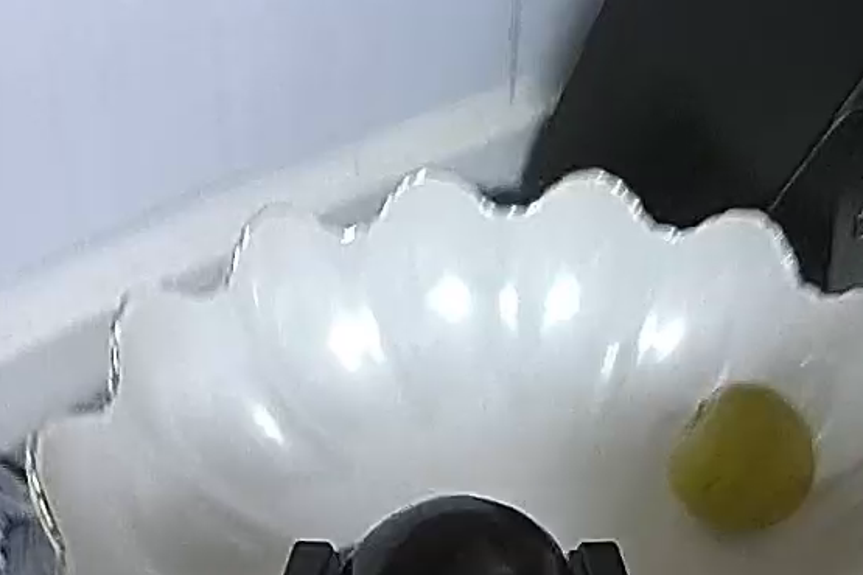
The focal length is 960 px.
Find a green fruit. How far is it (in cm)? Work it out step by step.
Pixel: (744, 459)
Endpoints: (702, 519), (789, 403)
Size in the image = sqrt((789 - 702)^2 + (519 - 403)^2) = 145 px
Real size ≈ 4.6 cm
Depth = focal length * real size / size in the image = 960 * 4.6 / 145 = 30.5 cm
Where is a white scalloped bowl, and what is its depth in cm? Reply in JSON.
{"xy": [527, 359], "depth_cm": 35.4}
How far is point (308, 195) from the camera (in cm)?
38.8
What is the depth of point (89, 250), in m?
0.34
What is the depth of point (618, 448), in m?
0.33
